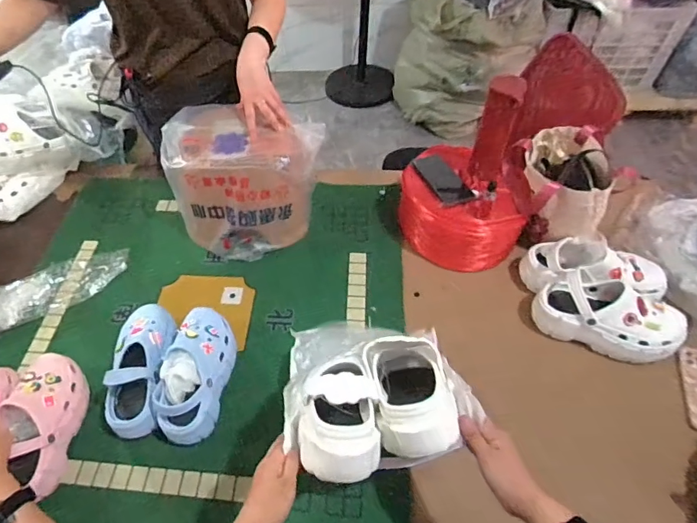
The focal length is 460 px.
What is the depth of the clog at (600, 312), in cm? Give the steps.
Endpoints: (536, 292), (684, 343)
True span ≈ 29.5 cm
Span in the image = √((684 − 536)² + (343 − 292)²) = 157 px
Distance = focal length × true span / span in the image = 460 × 29.5 / 157 = 86.4 cm
